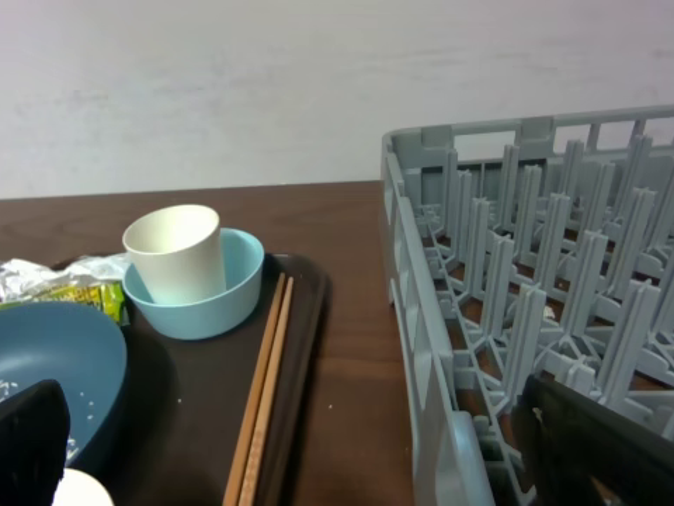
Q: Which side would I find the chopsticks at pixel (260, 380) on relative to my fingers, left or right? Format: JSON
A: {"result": "left"}
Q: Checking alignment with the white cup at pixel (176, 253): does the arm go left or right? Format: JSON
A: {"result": "left"}
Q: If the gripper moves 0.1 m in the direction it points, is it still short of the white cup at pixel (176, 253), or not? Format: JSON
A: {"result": true}
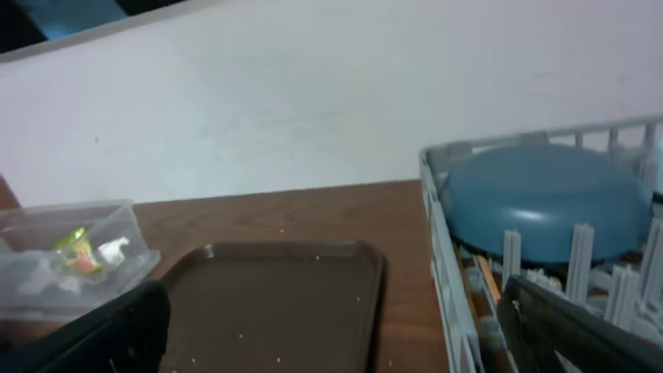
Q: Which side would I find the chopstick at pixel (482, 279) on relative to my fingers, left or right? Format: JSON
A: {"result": "right"}
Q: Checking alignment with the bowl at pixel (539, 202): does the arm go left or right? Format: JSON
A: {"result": "right"}
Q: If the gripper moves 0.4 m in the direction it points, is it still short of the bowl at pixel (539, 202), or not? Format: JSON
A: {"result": false}
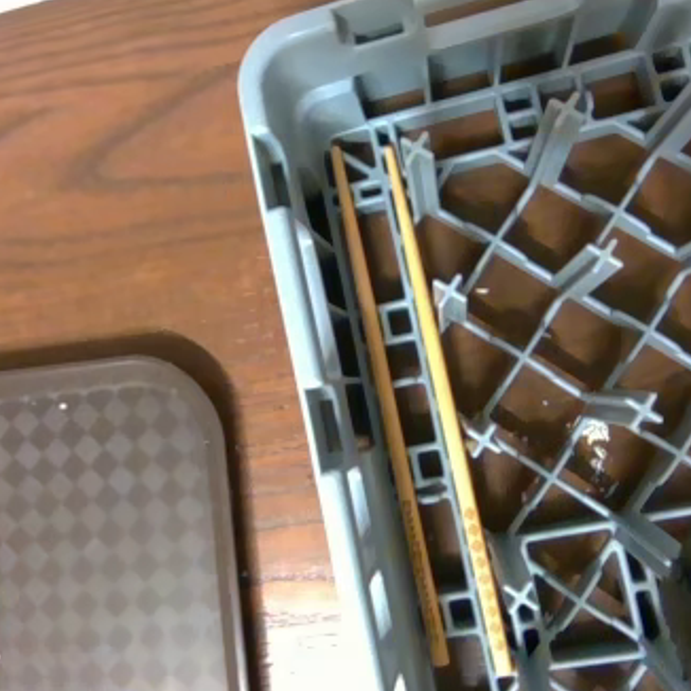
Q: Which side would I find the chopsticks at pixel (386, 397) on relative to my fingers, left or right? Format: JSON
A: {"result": "right"}
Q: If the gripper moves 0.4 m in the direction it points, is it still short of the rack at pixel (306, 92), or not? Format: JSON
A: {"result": false}
